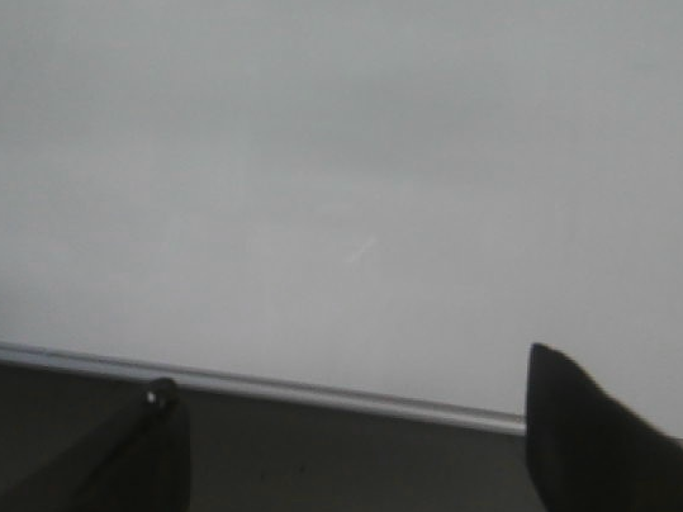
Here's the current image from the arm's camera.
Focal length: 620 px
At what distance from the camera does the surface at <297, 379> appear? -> 46.1 cm
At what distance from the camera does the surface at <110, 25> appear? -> 33.9 cm
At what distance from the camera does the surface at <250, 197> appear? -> 38.0 cm
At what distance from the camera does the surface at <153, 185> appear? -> 38.8 cm
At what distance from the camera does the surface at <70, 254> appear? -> 42.7 cm
